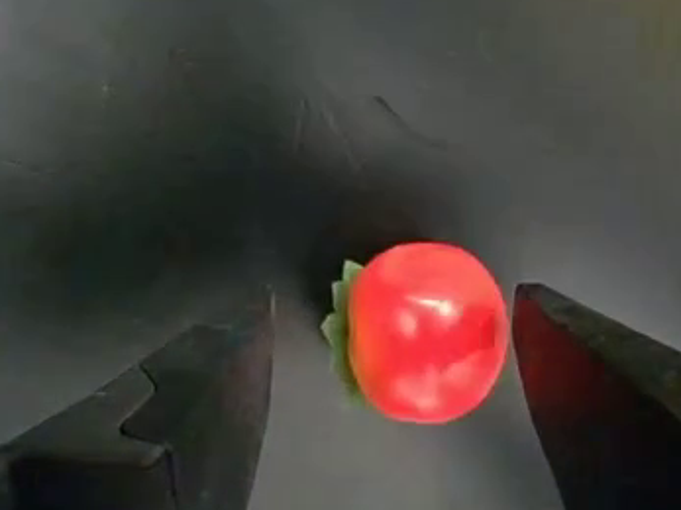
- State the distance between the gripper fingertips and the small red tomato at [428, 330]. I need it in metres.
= 0.004
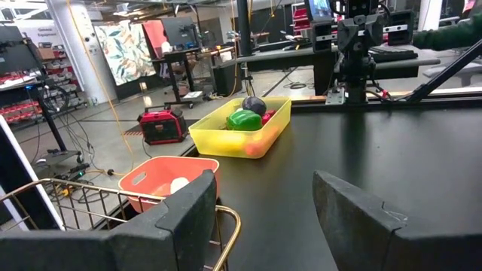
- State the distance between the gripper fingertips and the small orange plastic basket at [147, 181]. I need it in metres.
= 0.385
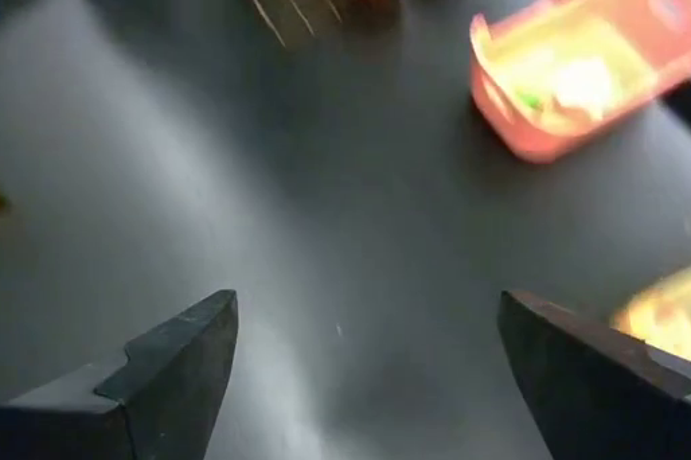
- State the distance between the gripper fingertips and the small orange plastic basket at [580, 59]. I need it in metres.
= 0.350
